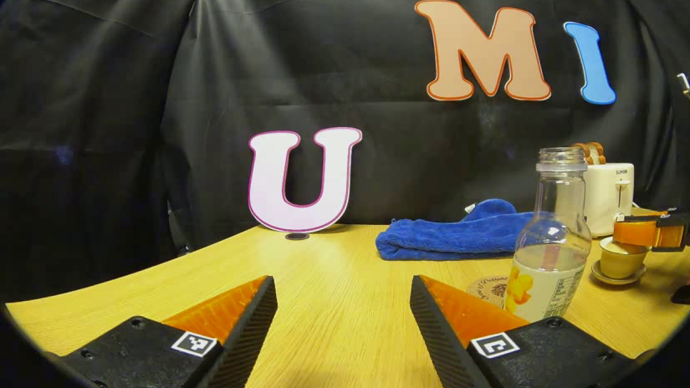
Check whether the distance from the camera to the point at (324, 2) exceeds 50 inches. no
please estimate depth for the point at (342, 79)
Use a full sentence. From the lens, the point at (342, 79) is about 27.3 inches away.
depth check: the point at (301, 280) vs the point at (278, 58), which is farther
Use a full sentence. Of the point at (301, 280) and the point at (278, 58), the camera is farther from the point at (278, 58).
